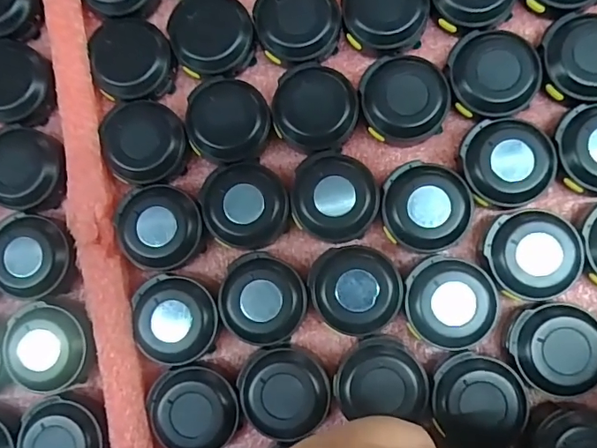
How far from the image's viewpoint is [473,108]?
168mm

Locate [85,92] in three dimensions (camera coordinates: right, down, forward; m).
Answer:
(-0.075, -0.046, 0.173)

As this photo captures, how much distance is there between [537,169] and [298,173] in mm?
78

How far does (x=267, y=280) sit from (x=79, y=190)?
72 mm

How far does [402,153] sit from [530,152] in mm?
41

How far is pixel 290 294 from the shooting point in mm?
164

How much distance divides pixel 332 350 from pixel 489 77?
10.6cm

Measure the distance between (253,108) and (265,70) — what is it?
0.80 inches

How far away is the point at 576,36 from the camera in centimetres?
16.2

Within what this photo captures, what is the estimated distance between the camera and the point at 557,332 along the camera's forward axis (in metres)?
0.155

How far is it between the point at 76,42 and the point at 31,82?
0.069 ft

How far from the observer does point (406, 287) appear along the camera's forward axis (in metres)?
0.163

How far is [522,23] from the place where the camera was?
0.571 feet

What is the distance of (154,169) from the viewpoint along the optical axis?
169 mm

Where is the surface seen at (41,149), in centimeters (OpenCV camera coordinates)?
(-9.0, -2.6, 17.2)

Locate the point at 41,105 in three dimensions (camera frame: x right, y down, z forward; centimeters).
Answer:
(-9.2, -4.3, 17.8)

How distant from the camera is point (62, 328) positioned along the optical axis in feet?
0.551

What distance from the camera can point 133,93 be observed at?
17.5 cm
